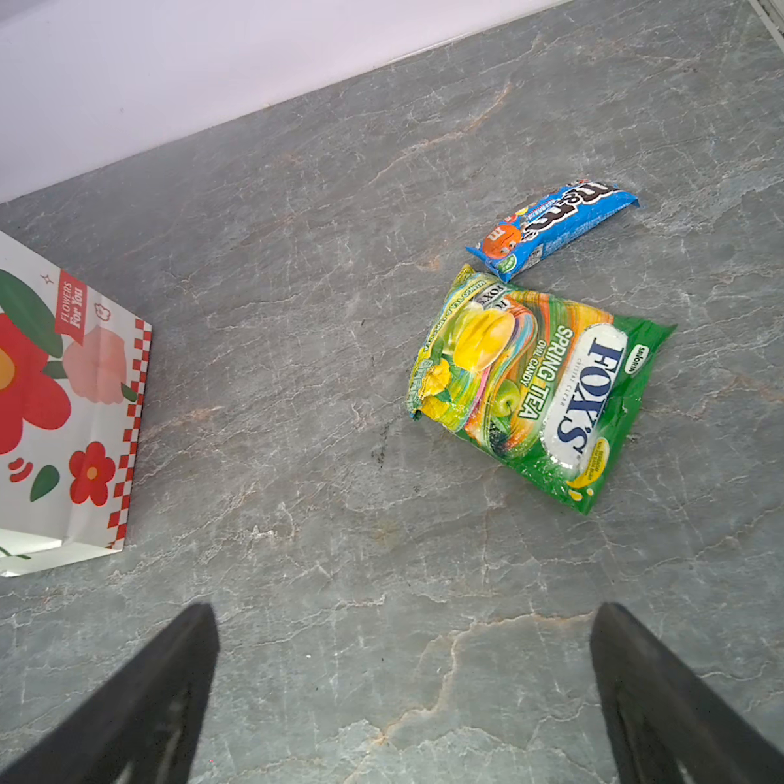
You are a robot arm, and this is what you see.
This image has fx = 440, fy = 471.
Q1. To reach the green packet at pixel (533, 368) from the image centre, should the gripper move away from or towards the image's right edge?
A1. towards

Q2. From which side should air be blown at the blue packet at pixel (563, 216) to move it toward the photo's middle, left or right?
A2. right

